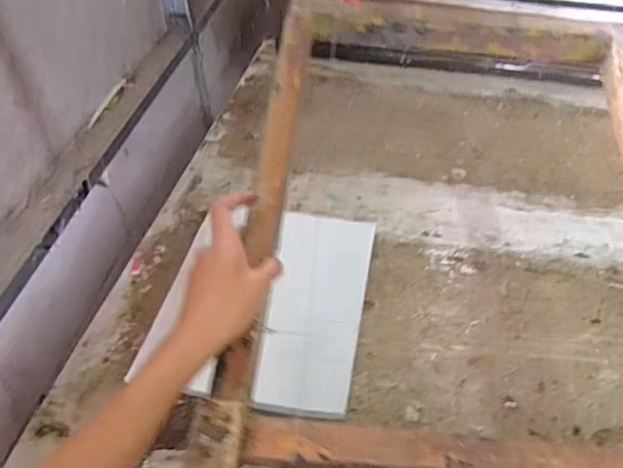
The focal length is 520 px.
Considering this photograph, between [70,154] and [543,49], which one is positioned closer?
[543,49]

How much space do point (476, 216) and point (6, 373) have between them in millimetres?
788

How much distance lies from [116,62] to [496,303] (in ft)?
3.522

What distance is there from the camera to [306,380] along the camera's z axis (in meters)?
0.541

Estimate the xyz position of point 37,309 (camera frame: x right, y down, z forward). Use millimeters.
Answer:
(-476, 131, 954)

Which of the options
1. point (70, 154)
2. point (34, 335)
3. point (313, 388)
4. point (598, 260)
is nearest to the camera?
point (313, 388)

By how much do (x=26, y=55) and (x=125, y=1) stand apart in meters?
0.389

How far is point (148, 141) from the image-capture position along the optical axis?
4.228 ft

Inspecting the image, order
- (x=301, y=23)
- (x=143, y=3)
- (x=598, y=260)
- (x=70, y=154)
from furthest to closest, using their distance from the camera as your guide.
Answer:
(x=143, y=3) → (x=70, y=154) → (x=598, y=260) → (x=301, y=23)

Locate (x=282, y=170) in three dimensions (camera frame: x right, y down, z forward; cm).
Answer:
(-2.5, -5.8, 48.0)

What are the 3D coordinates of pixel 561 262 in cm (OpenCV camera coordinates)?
(32.5, 3.7, 65.3)

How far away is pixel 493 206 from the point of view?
2.374ft

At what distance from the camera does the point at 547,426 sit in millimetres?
505

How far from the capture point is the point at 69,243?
3.343ft

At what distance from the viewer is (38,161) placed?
3.340 ft

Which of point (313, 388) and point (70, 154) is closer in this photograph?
point (313, 388)

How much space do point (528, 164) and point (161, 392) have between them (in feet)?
2.190

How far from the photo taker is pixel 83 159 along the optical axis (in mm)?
1088

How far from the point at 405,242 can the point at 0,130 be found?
71.5 cm

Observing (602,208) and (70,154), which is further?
(70,154)

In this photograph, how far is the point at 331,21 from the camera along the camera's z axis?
0.605m

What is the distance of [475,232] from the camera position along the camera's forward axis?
2.272 ft

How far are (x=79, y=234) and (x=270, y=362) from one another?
657 mm
